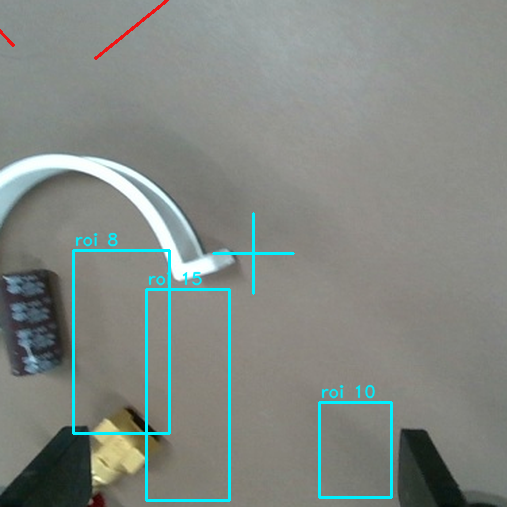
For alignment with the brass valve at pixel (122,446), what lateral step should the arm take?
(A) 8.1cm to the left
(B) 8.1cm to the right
(A)
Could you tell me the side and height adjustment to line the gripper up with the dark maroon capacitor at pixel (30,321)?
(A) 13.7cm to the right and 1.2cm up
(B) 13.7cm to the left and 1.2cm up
(B)
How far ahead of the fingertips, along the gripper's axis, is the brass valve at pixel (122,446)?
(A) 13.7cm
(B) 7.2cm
(A)
